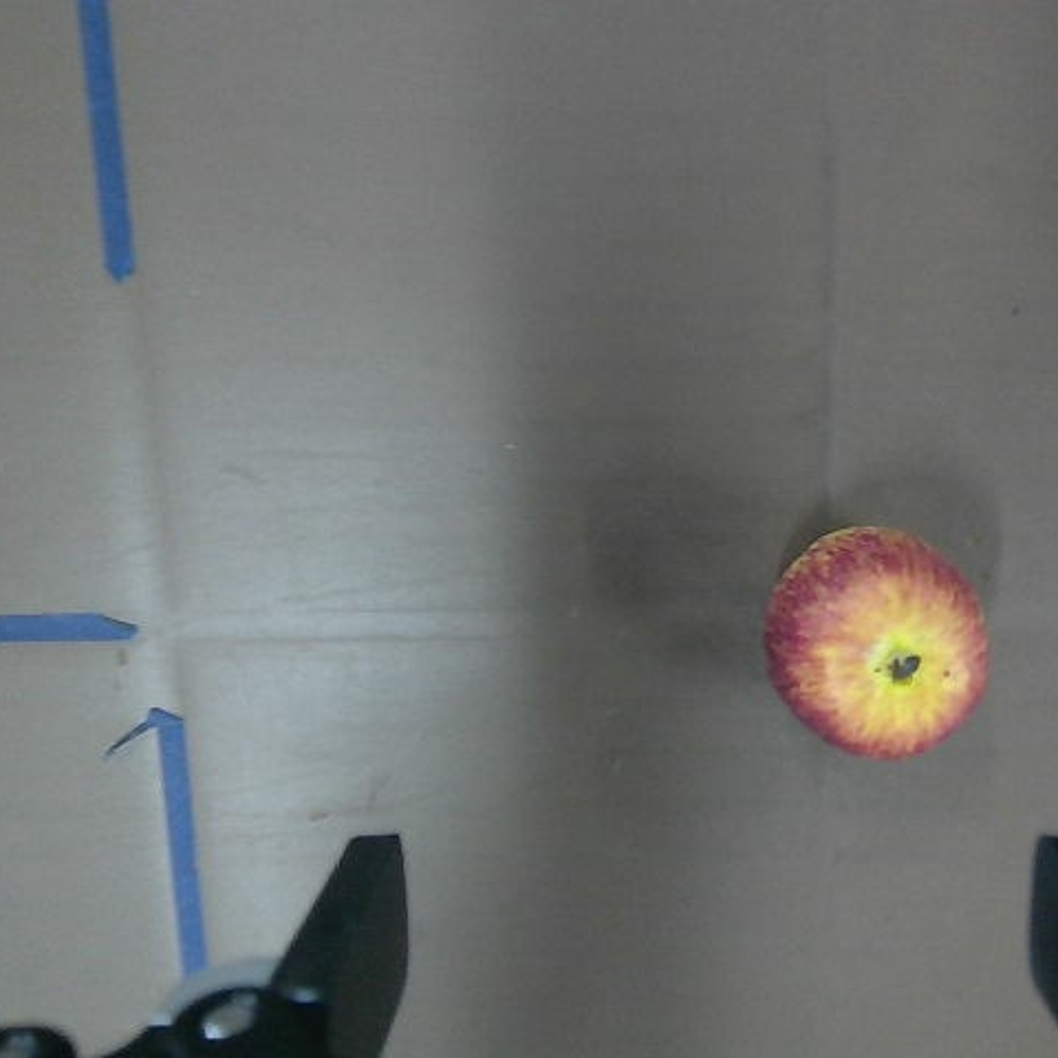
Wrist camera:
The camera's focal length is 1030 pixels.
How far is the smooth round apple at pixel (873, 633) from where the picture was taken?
around 300 millimetres
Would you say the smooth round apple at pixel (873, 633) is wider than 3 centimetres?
yes
